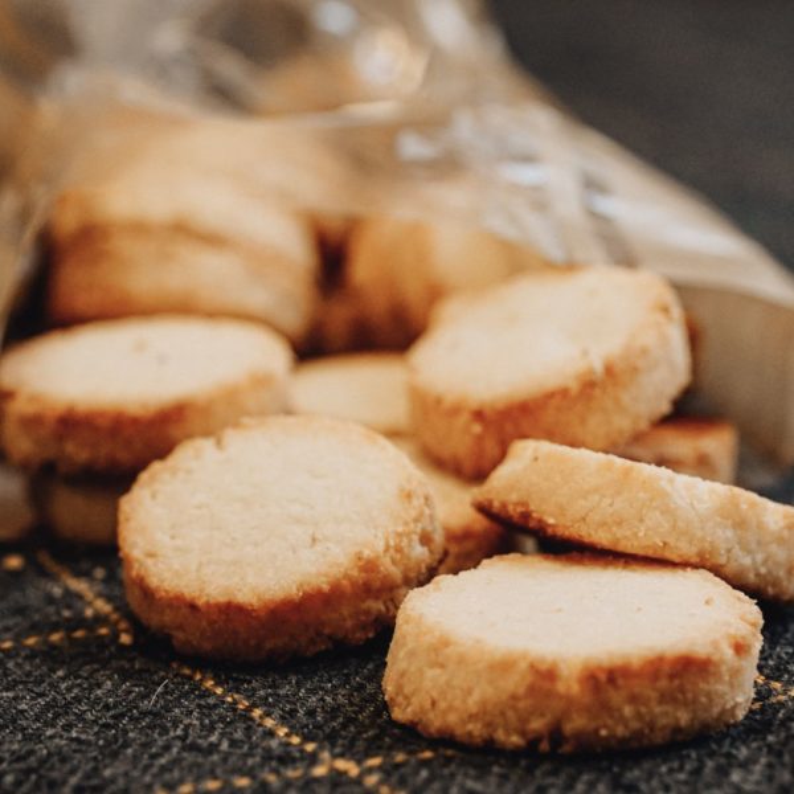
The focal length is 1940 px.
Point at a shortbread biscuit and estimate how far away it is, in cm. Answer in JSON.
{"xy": [572, 655], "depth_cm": 22.5}
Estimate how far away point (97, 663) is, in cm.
25.9
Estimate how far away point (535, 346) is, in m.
0.29
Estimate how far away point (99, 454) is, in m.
0.29
